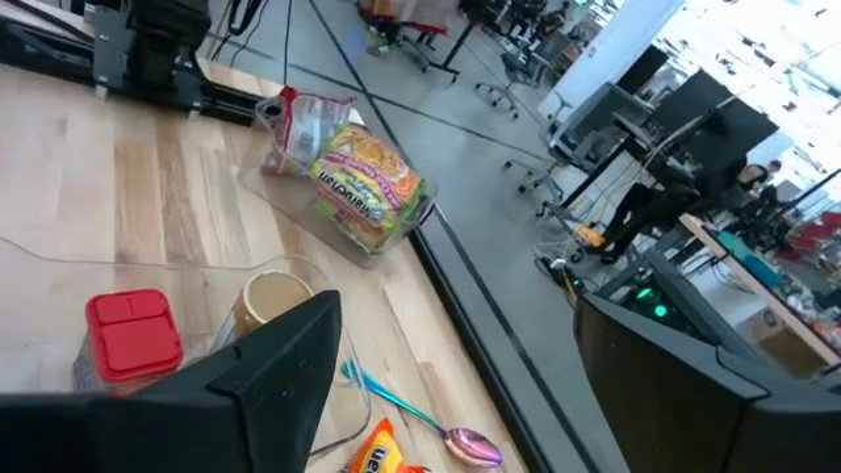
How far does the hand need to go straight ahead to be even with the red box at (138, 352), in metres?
0.136

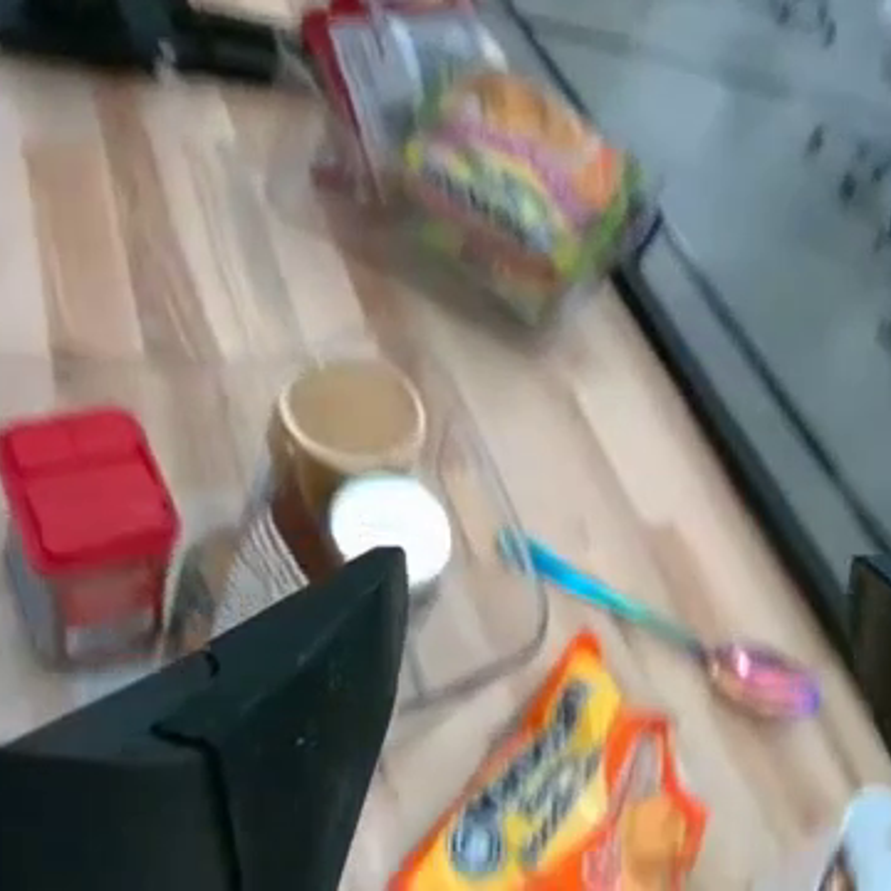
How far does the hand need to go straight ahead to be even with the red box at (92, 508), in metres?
0.155

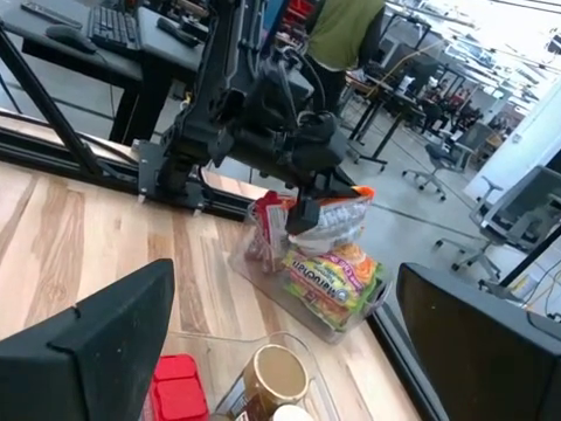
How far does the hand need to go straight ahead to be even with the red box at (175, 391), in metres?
0.156

